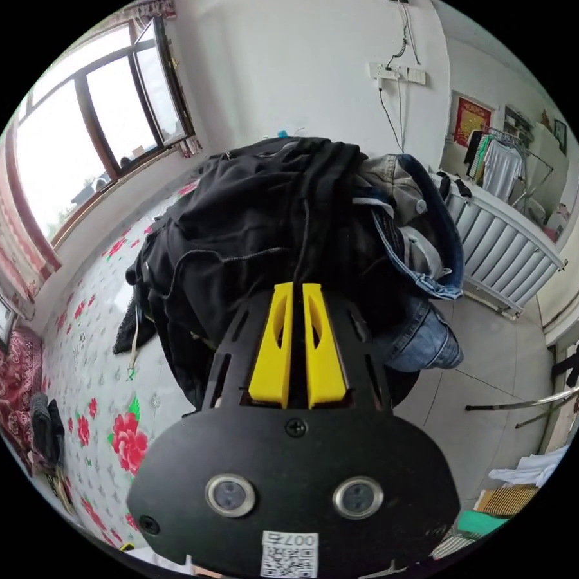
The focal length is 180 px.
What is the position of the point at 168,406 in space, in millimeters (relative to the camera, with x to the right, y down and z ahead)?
(-335, 326, 371)

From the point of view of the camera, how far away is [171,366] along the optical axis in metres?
0.375

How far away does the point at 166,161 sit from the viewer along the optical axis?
1384 mm

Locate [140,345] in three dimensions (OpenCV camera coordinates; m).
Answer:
(-0.538, 0.202, 0.502)

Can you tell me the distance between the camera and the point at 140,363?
0.461m

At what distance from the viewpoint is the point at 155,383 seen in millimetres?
415

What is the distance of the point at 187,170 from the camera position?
5.430 ft

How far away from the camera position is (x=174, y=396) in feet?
1.276

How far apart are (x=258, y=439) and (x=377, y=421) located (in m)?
0.037

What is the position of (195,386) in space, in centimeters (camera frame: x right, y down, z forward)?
(-22.1, 22.7, 35.5)

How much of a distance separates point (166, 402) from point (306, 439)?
0.560 metres

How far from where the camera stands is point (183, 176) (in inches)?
64.46

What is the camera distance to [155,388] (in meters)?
0.406

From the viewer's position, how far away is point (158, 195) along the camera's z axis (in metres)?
1.522

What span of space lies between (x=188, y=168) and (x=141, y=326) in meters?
2.038
